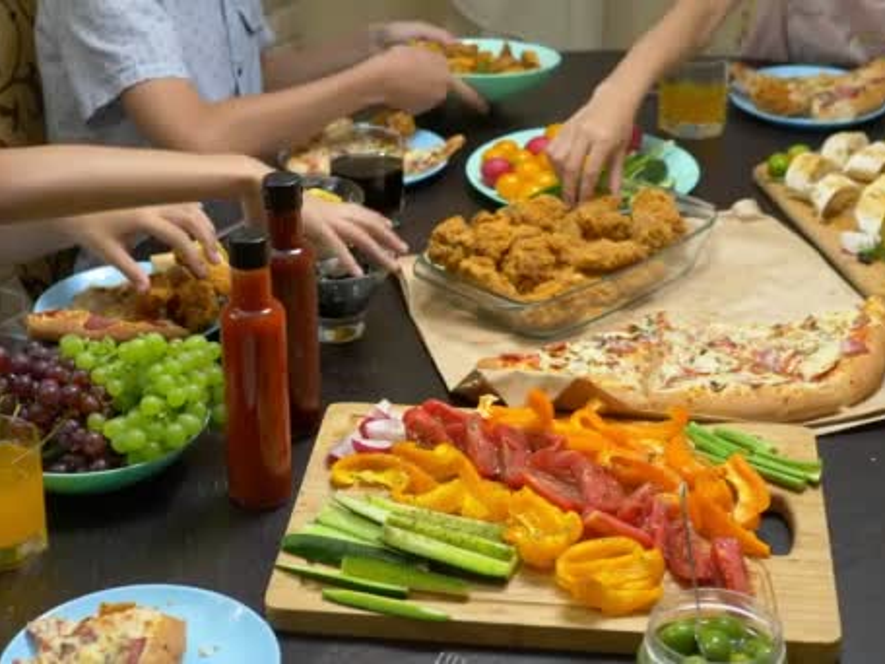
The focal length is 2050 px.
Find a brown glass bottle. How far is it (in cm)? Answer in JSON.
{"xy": [295, 296], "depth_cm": 153.6}
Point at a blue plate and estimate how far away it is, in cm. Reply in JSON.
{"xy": [670, 156], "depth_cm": 213.1}
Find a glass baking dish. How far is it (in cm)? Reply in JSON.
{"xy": [583, 294], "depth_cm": 175.5}
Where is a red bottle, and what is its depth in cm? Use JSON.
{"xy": [255, 381], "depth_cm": 145.2}
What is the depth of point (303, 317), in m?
1.551
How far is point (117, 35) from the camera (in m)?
2.091
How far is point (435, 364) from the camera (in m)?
1.710
